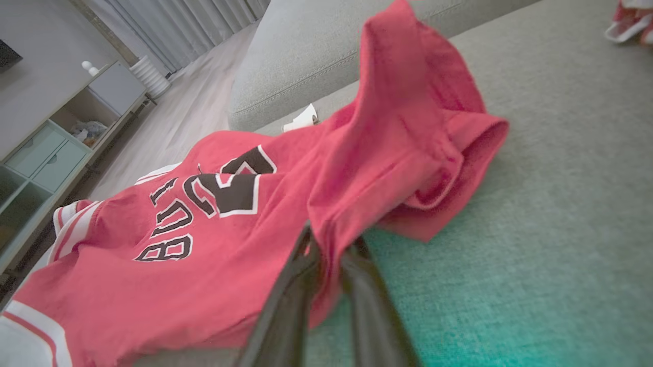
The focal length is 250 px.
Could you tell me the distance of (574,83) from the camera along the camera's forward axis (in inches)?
4.83

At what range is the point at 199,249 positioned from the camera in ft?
0.528

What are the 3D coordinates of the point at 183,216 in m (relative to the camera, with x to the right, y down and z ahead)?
(-0.114, 0.010, 0.198)

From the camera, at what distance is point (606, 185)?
0.294 ft

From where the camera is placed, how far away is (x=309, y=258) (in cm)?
8.2

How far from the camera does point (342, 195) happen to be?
0.094 m

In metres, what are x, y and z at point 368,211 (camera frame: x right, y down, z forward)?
(0.014, 0.003, 0.086)

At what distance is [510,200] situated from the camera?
0.102m

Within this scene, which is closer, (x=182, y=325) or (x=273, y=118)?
(x=182, y=325)

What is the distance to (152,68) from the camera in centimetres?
263.1

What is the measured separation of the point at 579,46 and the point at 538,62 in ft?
0.081

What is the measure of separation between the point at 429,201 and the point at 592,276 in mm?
56

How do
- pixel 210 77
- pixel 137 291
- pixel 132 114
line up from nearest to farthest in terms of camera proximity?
pixel 137 291 → pixel 210 77 → pixel 132 114

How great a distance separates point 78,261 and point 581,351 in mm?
312

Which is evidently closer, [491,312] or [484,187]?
[491,312]

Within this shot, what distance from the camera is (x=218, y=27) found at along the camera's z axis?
296.1cm

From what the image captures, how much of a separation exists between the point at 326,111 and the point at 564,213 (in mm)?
184

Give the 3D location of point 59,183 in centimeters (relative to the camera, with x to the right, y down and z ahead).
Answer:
(-177.3, -14.0, 159.1)

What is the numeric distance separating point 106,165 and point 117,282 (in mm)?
2541

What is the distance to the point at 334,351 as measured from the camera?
98 mm

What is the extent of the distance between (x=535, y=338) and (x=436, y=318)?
0.029m

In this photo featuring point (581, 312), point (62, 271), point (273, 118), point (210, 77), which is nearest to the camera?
point (581, 312)
